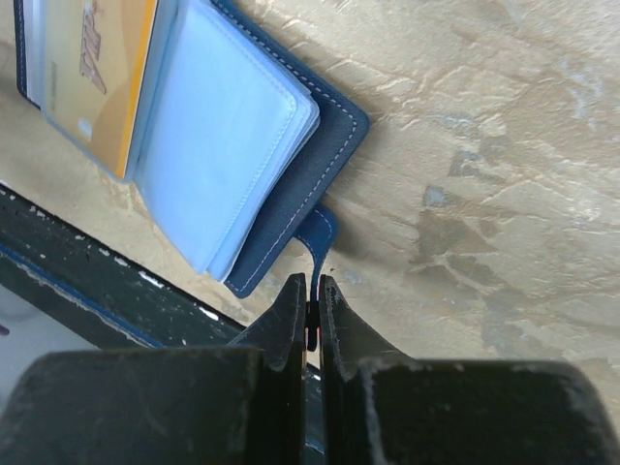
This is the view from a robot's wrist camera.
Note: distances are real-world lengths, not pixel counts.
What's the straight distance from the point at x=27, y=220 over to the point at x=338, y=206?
229 mm

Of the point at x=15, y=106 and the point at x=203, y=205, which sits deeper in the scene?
the point at x=15, y=106

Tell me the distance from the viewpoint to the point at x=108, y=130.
161 mm

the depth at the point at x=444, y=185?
131 mm

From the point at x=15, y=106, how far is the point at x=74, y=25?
91 mm

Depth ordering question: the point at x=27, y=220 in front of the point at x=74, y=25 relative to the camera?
no

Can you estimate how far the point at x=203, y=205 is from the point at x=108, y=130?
55 mm

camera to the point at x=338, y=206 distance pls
153 mm

